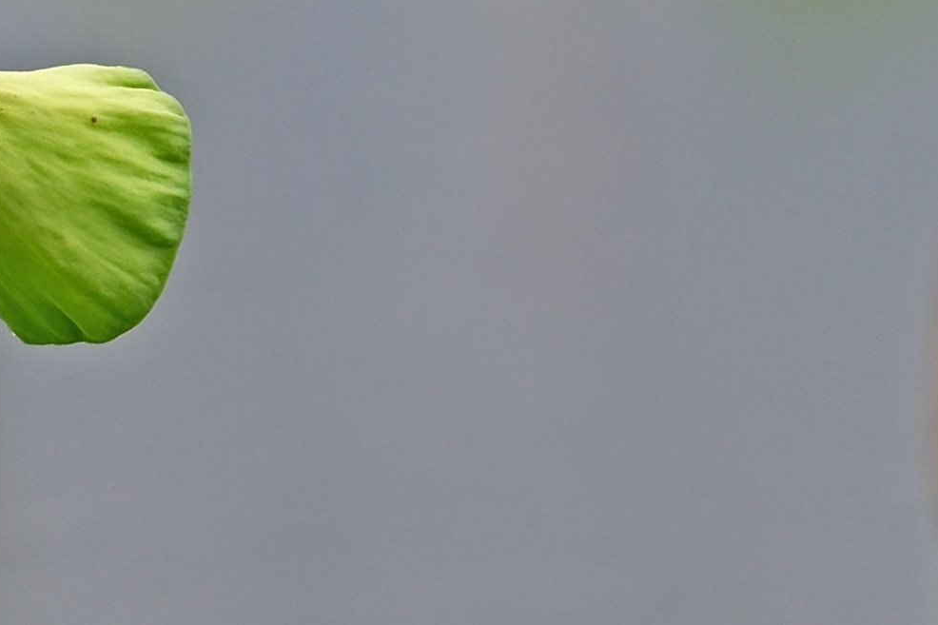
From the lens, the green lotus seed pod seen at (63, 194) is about 52.4 centimeters away.
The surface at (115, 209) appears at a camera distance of 52.5 centimeters.
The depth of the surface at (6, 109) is 52.6 centimeters.
